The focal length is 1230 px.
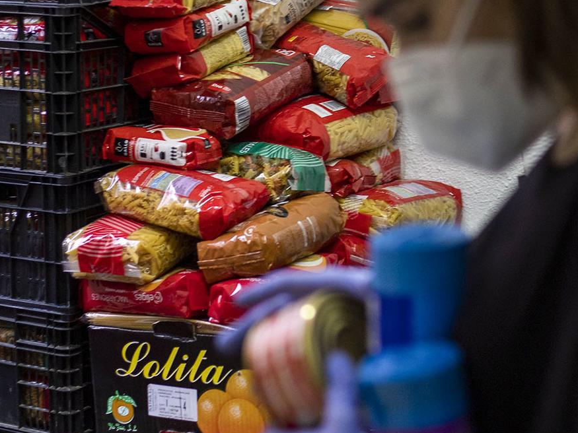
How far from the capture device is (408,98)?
1.08 meters

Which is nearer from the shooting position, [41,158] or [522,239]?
[522,239]

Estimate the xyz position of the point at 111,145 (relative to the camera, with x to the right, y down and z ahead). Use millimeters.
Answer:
(-429, -174, 3032)

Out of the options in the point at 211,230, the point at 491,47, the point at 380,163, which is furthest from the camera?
the point at 380,163

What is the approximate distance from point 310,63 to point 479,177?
55 centimetres

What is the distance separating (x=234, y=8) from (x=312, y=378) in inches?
82.3

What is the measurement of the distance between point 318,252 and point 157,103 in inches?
21.3

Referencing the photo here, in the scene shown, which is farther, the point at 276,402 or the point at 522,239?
the point at 276,402

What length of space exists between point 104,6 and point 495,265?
2147 mm

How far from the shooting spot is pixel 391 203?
10.1 ft

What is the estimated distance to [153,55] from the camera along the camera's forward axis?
10.1 ft

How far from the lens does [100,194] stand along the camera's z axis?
3041 millimetres

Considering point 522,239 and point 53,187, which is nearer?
point 522,239

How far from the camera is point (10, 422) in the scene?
124 inches

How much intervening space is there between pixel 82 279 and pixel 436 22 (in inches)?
84.1

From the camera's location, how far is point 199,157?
9.66ft

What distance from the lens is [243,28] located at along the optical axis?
3.18 metres

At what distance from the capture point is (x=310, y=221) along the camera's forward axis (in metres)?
2.91

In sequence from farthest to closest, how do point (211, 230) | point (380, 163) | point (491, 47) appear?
1. point (380, 163)
2. point (211, 230)
3. point (491, 47)

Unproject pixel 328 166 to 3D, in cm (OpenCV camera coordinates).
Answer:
(10, -13, 316)

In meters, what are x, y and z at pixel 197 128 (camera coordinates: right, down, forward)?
(-0.22, -0.22, 3.01)

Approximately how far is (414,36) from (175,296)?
1.89 m

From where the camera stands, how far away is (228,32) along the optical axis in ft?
10.3
